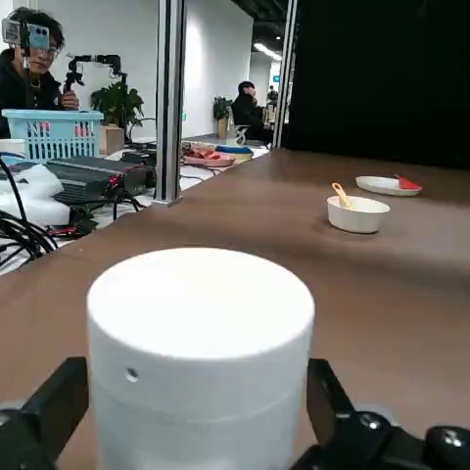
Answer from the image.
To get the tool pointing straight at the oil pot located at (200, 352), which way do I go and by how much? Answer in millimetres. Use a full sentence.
To aim the arm at the oil pot located at (200, 352), jog it 5 mm right and 37 mm up.
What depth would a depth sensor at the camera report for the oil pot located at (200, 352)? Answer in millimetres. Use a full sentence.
The oil pot located at (200, 352) has a depth from the camera of 79 mm.
